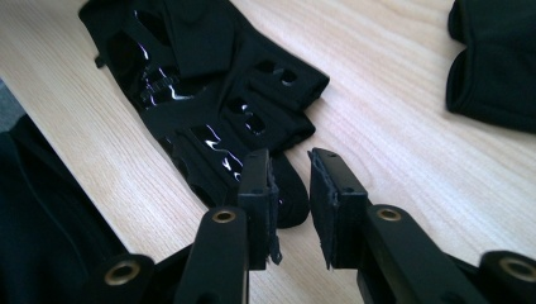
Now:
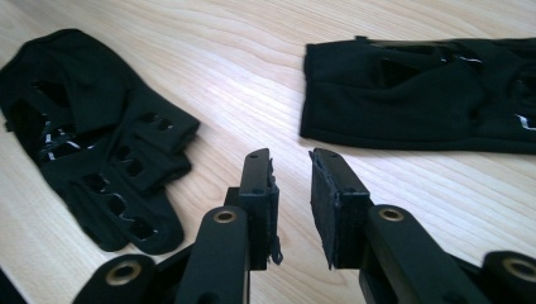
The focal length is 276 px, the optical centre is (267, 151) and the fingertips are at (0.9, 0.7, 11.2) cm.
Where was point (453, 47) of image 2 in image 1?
out of view
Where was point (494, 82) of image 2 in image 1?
out of view
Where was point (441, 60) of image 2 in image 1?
out of view
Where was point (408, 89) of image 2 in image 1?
out of view
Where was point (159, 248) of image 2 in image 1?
[288, 221]
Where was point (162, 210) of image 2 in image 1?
[287, 177]
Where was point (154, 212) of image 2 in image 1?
[278, 178]
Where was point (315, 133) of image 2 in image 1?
[474, 108]
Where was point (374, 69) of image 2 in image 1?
out of view
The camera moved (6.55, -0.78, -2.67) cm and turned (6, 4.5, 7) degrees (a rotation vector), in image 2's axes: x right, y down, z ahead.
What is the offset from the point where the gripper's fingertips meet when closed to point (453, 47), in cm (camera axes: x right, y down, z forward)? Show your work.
Match in image 1: out of view, so can't triangulate
Depth by eye ≈ 19.9 cm
Right of the camera ≈ 13.6 cm
Down from the camera ≈ -7.6 cm
Offset = (right, down, depth) − fingertips = (13.6, -7.6, 19.9) − (0.9, 0.7, 11.2) = (12.7, -8.3, 8.7) cm
Is that point where the fingertips would close? no
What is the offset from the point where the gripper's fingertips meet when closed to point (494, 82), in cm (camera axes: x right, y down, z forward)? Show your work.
Match in image 1: out of view, so can't triangulate
Depth by eye ≈ 18.6 cm
Right of the camera ≈ 15.5 cm
Down from the camera ≈ -4.7 cm
Offset = (right, down, depth) − fingertips = (15.5, -4.7, 18.6) − (0.9, 0.7, 11.2) = (14.6, -5.4, 7.4) cm
Is that point where the fingertips would close? no
